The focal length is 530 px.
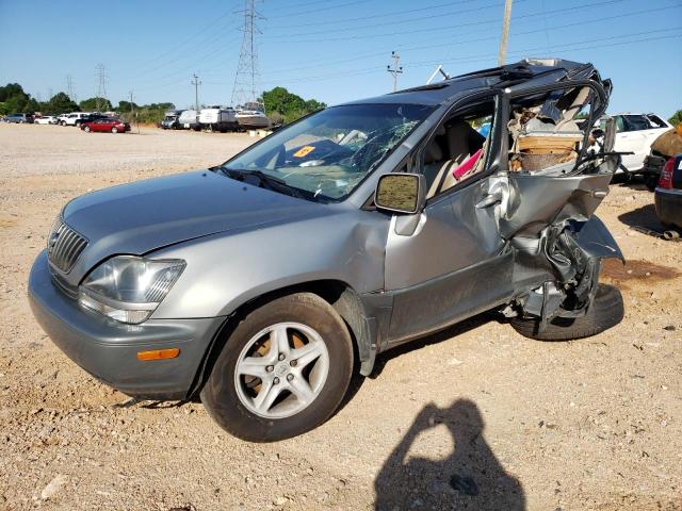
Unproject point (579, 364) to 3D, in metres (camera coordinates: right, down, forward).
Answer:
(1.67, 0.77, 3.72)

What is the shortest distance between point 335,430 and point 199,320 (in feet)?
3.52

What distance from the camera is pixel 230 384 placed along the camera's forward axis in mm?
2547

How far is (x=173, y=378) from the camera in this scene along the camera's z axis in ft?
7.82

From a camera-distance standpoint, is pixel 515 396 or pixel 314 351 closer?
pixel 314 351

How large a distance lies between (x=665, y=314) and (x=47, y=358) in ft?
15.9

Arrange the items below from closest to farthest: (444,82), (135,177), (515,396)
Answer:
(515,396), (444,82), (135,177)

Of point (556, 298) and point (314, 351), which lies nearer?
point (314, 351)

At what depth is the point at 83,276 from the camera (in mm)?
2496

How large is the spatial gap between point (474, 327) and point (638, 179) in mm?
10489

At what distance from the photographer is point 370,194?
9.34 feet

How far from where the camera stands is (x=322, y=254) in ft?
8.56

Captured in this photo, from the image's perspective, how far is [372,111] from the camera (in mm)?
3574

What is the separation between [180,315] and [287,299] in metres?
0.52

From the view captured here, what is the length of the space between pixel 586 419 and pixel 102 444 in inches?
104

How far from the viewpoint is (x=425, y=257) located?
2.98m

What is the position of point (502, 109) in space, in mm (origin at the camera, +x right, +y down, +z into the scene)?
(1058, -960, 3480)

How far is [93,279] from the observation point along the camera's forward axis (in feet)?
8.09

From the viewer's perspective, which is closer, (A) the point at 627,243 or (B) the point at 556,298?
(B) the point at 556,298

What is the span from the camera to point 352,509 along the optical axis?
235 cm

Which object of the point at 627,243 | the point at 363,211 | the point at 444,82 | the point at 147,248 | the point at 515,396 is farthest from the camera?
the point at 627,243

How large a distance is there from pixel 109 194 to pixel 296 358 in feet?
5.29

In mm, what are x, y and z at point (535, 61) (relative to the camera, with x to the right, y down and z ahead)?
(1553, -1553, 4242)
